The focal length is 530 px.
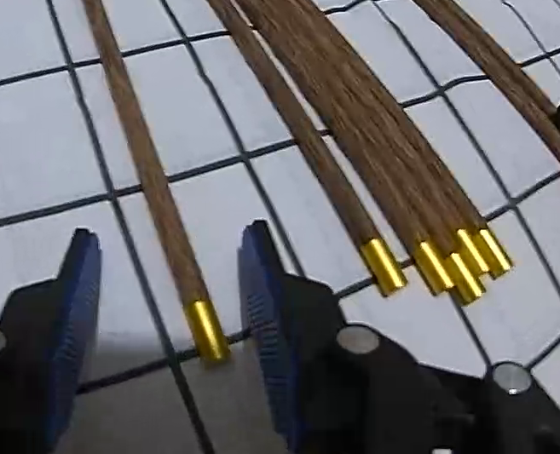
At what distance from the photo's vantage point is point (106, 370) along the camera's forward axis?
0.391 ft

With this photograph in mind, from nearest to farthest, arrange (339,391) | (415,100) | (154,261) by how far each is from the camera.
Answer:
(339,391) → (154,261) → (415,100)

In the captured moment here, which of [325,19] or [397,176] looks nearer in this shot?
[397,176]

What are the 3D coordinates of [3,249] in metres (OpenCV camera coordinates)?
(-0.070, 0.008, 0.123)

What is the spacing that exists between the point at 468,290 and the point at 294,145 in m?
0.07

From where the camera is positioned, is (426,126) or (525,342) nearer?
(525,342)

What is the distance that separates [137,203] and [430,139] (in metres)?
0.10

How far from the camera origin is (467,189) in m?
0.17

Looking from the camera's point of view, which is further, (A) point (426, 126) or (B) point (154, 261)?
(A) point (426, 126)

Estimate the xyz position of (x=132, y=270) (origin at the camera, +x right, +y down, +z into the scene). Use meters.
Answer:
(-0.037, 0.012, 0.131)

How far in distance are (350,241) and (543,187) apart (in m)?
0.08

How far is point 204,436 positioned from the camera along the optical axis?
119mm

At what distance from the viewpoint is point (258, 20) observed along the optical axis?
0.18 metres

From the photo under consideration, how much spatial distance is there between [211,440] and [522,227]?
0.12 metres

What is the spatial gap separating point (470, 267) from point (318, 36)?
9.4 cm

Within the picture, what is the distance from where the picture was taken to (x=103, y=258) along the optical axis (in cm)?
13.0

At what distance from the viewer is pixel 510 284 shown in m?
0.16

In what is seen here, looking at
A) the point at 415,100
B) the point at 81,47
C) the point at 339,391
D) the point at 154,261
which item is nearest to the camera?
the point at 339,391

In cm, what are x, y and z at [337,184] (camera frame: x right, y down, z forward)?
(1.7, -1.2, 15.3)

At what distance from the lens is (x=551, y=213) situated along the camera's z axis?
0.569ft

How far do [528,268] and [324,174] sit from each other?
0.08 metres

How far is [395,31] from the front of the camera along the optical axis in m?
0.19

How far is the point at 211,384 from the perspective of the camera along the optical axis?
0.12 meters
